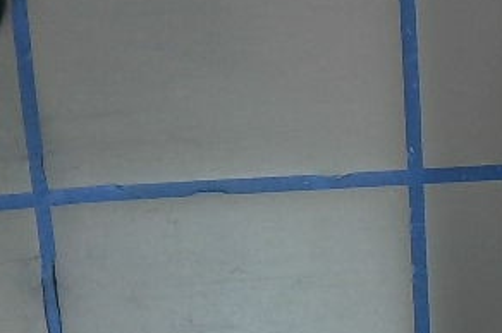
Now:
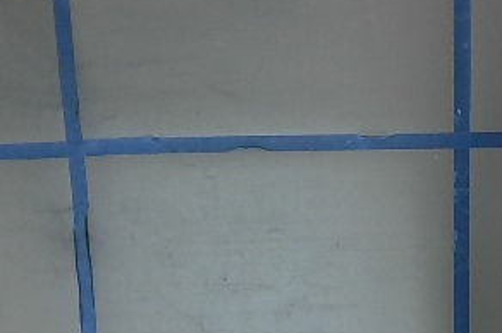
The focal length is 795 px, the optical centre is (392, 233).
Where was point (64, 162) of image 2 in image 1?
[31, 212]
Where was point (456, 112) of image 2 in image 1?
[409, 150]
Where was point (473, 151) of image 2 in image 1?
[427, 187]
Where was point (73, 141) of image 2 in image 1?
[39, 192]
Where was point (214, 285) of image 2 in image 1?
[180, 327]
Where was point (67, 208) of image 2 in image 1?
[35, 257]
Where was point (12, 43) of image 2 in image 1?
out of view
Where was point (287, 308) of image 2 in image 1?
out of view
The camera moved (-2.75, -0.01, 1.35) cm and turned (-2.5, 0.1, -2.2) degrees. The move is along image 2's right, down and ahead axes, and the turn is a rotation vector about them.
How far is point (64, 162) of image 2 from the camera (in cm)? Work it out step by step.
In image 1: (31, 212)
Lens distortion: small
Corrected for the turn = (31, 212) rotated by (2.5, -0.1, 2.2) degrees = (30, 163)
Parallax in x = 30 - 64 = -34 px
Pixels from centre = 30 - 392 = -362 px
Depth = (focal length * move right - pixels from centre * move ahead) / parallax = (795 * (-2.75) - (-362) * 1.35) / (-34) = (-2186.25 - (-488.7)) / (-34) = -1697.55 / (-34) = 49.9 cm
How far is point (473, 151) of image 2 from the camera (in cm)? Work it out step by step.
In image 1: (427, 187)
Lens distortion: small
Corrected for the turn = (427, 187) rotated by (2.5, -0.1, 2.2) degrees = (428, 153)
Parallax in x = 428 - 473 = -45 px
Pixels from centre = 428 - 392 = 36 px
Depth = (focal length * move right - pixels from centre * move ahead) / parallax = (795 * (-2.75) - 36 * 1.35) / (-45) = (-2186.25 - 48.6) / (-45) = -2234.85 / (-45) = 49.7 cm
